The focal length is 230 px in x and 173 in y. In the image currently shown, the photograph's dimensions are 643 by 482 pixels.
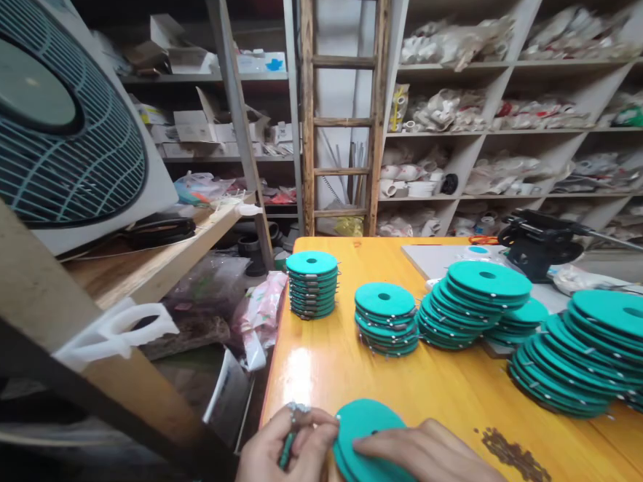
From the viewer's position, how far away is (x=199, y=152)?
1.134 m

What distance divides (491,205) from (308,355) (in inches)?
79.68

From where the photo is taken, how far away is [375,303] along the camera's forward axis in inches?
12.17

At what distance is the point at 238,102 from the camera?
0.394 m

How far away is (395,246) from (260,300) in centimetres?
42.6

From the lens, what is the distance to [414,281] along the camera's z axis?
0.507 metres

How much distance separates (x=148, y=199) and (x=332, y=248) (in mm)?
456

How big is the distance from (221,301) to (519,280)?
1.730 ft

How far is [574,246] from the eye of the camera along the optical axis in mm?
428

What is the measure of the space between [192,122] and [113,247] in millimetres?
1098

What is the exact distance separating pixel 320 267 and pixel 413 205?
152.0 cm

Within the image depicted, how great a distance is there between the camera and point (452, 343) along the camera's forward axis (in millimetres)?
313

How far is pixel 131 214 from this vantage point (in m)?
0.273

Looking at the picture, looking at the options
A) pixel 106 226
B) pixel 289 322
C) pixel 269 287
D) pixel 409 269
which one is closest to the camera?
pixel 106 226

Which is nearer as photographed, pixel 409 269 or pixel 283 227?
pixel 409 269

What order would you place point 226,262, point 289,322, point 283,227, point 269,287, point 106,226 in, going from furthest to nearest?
point 283,227
point 226,262
point 269,287
point 289,322
point 106,226

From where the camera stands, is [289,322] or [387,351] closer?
[387,351]

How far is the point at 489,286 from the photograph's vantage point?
0.258 m

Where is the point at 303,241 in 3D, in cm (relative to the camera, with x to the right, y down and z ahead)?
(-5.6, 0.1, 71.6)

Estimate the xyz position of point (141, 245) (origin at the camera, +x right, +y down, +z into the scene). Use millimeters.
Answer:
(-207, 7, 255)

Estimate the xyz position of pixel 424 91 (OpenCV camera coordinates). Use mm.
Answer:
(585, -1138, 1380)

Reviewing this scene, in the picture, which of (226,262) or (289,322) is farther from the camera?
(226,262)

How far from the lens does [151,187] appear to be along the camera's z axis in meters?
0.311
